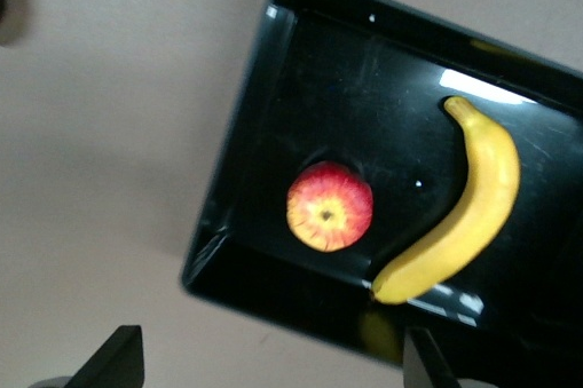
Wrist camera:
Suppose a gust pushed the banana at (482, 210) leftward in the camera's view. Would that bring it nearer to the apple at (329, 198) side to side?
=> Yes
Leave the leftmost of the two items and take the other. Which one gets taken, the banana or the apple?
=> The banana
